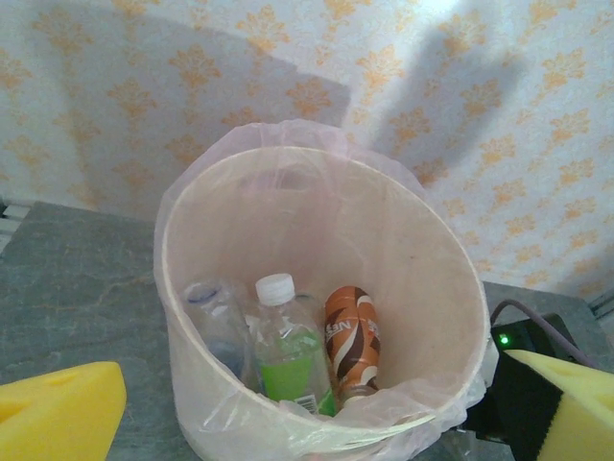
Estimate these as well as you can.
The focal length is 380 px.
(1) What's the distance to the point at (108, 279) from the camera position?
Solution: The depth is 54.4 cm.
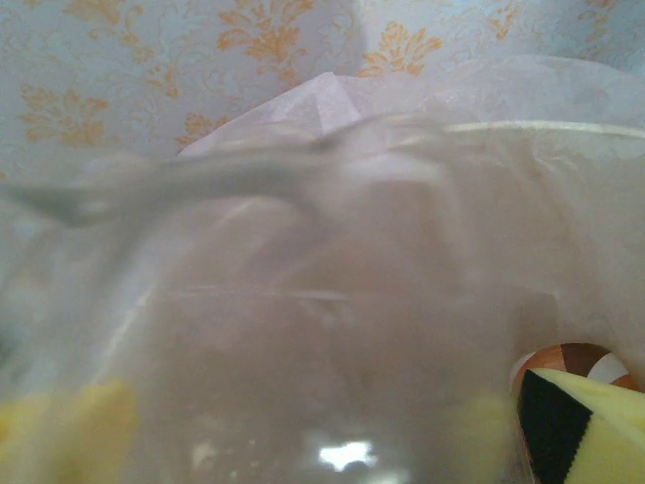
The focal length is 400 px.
(2) What's the distance to the point at (209, 40) from the camera position?
Solution: The depth is 23.0 cm.
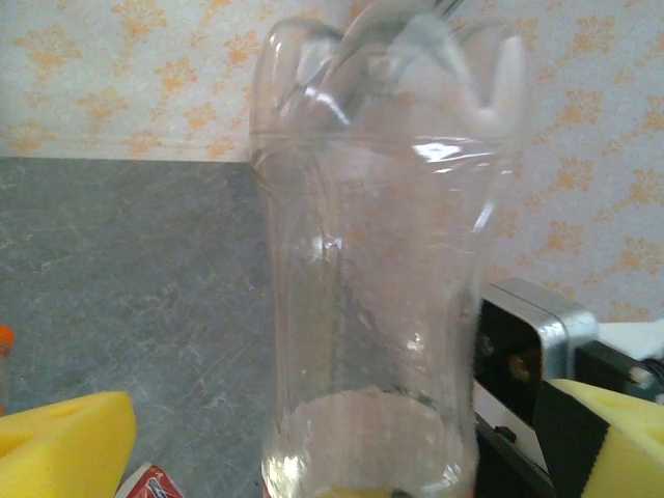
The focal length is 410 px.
(3) What's the distance to the point at (618, 118) from the camera position?
Solution: The depth is 54.4 cm.
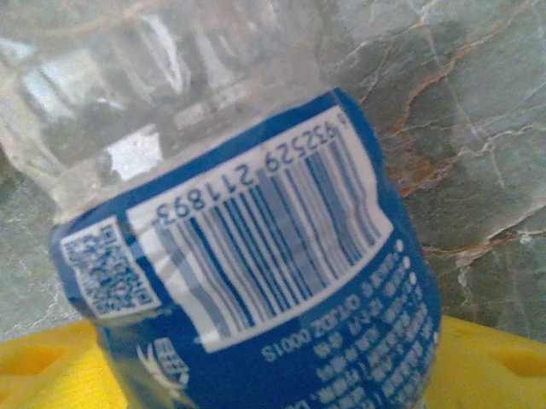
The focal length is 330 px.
(4) What's the distance to the point at (322, 25) from the camera position?
Solution: The depth is 8.0 cm.
